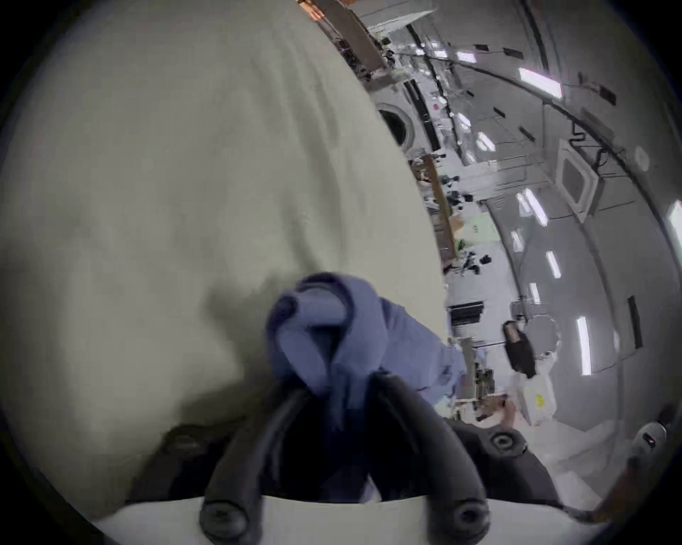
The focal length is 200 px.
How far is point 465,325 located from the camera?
525.7 centimetres

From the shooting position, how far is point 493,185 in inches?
201.65

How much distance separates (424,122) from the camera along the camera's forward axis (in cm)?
101.5

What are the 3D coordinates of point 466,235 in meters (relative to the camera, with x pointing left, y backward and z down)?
(-3.284, -4.618, -1.003)

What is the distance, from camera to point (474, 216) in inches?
186.48

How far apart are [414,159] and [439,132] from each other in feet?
1.01

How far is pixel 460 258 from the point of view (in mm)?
3766

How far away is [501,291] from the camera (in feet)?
15.93

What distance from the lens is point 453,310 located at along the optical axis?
4.99m

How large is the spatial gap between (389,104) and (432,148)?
448 mm

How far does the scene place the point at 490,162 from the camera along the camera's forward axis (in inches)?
192.91

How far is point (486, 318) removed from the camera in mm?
4965

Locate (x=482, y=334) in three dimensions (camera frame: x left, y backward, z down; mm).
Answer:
(-4293, -5008, 1866)

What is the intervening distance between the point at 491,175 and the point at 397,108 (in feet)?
20.72

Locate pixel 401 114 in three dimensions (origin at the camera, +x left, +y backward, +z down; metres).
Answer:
(-0.385, -1.004, -1.020)
